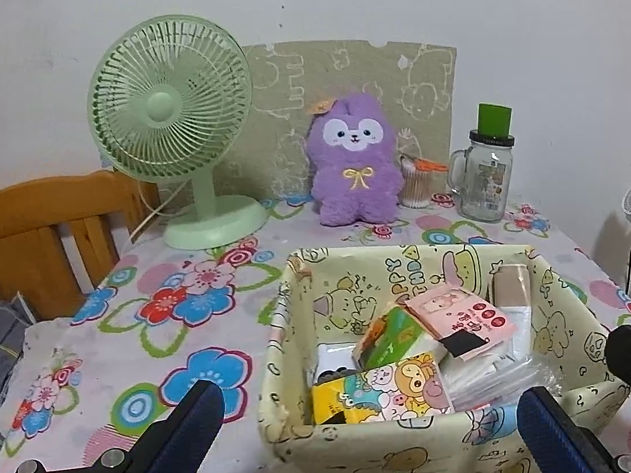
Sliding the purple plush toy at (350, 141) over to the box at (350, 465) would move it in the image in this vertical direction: down.
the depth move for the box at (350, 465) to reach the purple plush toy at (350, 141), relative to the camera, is farther
